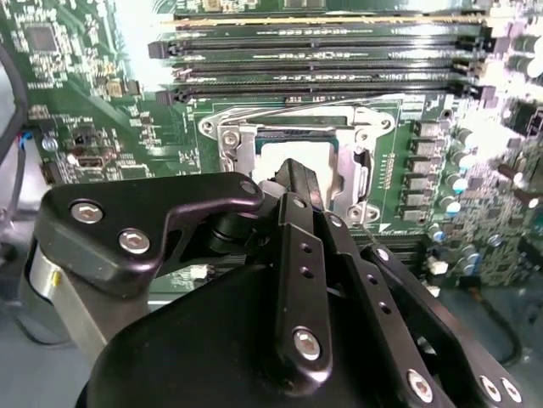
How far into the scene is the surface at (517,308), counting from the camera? roughly 21.9 cm
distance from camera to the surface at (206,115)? roughly 17.6 cm
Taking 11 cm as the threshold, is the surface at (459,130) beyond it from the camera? yes
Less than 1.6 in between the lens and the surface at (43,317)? no
